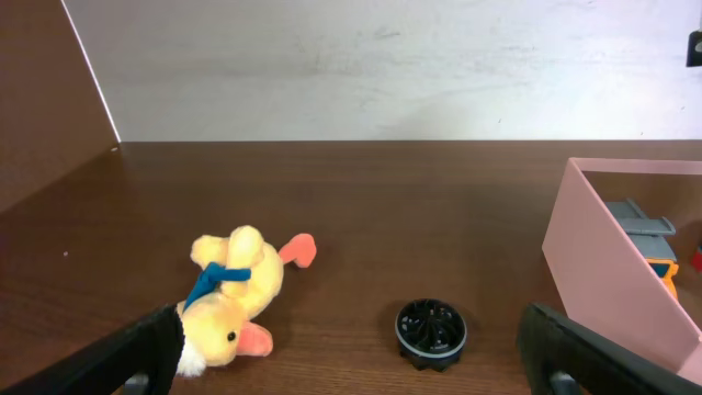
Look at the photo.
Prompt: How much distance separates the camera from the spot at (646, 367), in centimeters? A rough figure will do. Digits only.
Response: 6

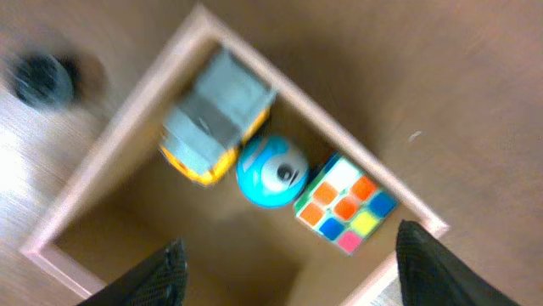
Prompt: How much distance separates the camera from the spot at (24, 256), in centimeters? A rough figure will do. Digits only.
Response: 29

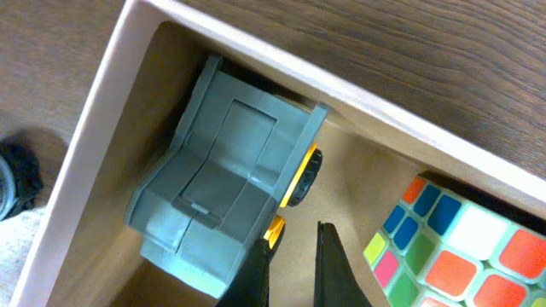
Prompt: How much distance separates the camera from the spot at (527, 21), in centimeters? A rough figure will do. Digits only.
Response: 15

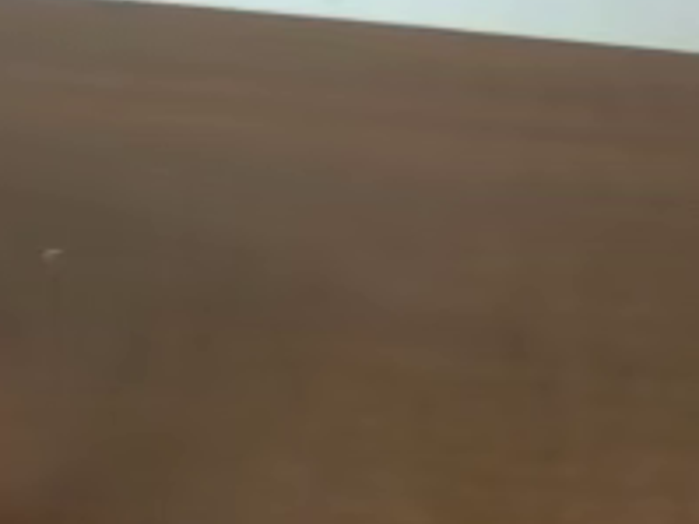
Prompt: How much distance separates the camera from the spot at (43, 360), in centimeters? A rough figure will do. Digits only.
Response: 39

